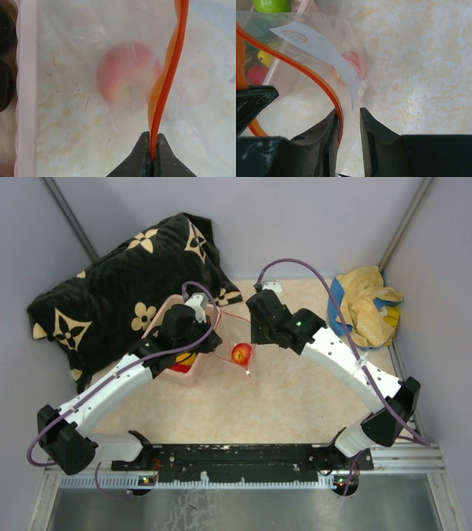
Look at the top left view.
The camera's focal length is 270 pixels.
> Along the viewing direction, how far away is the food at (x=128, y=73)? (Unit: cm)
Close to 37.3 cm.
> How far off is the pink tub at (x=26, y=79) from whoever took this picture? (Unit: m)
I'd say 0.191 m.
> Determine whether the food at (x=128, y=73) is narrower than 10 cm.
yes
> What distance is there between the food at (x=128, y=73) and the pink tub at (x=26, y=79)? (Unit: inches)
7.6 in or so.
